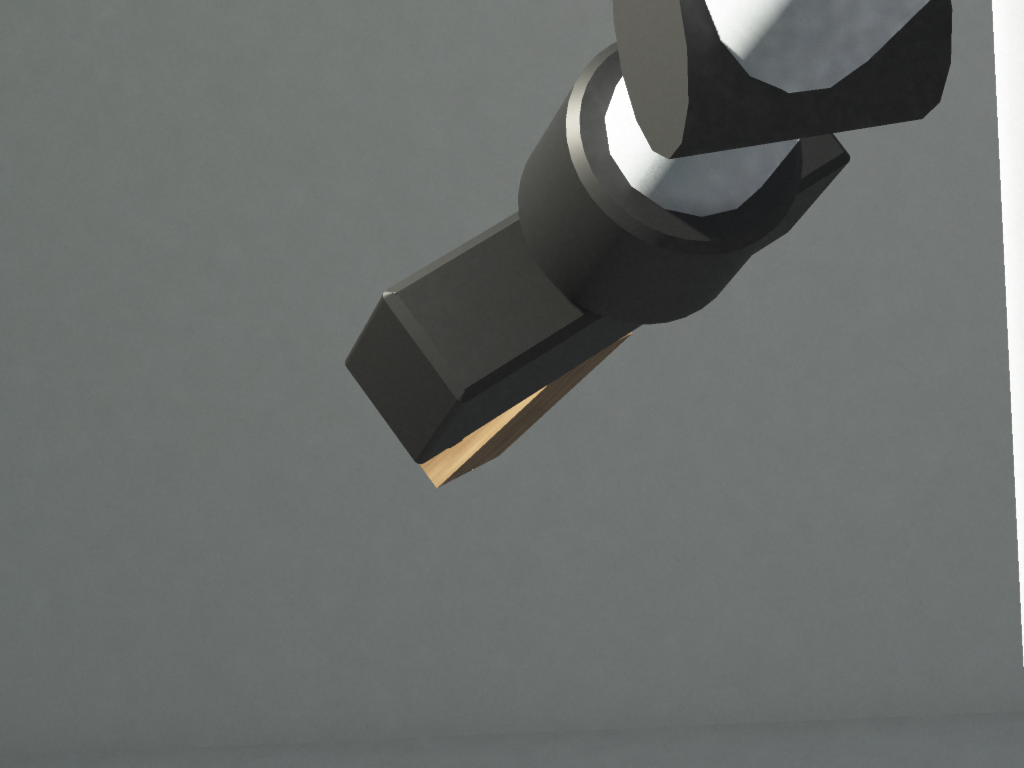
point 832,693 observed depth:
365 centimeters.
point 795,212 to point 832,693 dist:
285 centimeters.
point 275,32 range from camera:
352 centimeters.
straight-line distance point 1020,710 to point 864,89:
304 centimeters.
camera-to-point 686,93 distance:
66 centimeters.
